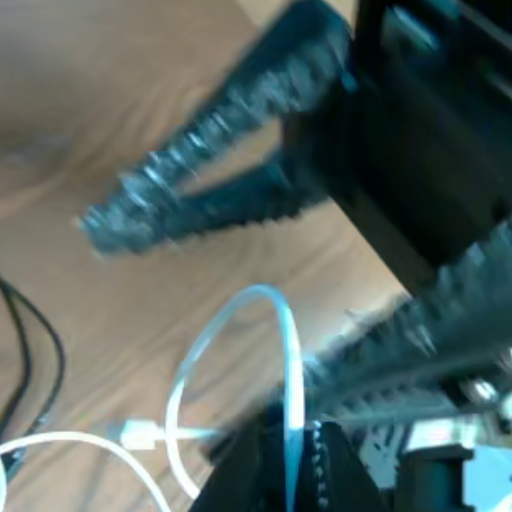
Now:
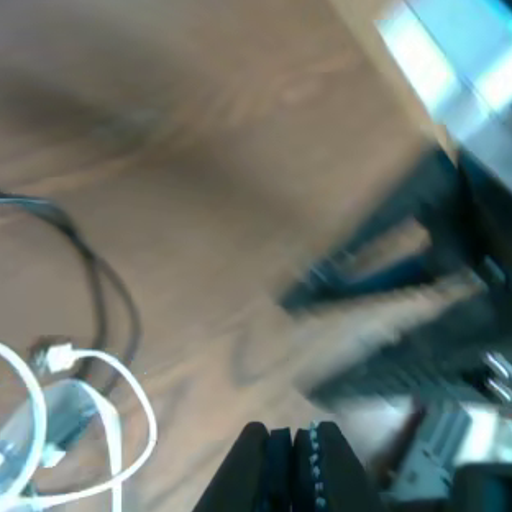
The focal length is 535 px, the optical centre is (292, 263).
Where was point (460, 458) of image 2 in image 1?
[410, 446]
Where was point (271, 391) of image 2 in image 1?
[218, 403]
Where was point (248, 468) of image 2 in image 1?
on the gripper
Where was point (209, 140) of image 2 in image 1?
[128, 158]
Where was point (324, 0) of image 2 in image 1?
[236, 6]
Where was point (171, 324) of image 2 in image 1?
[104, 350]
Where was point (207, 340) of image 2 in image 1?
[143, 362]
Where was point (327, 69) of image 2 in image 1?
hidden
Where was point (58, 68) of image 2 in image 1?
out of view
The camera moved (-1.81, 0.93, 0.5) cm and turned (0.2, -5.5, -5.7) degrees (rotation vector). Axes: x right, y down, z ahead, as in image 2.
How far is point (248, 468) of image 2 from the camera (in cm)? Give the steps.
Same point in image 1: it moves with the camera, so can't triangulate
Depth by eye: about 7.5 cm
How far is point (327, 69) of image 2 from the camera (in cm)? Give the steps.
Same point in image 1: hidden, so can't triangulate
Depth by eye: about 77.9 cm
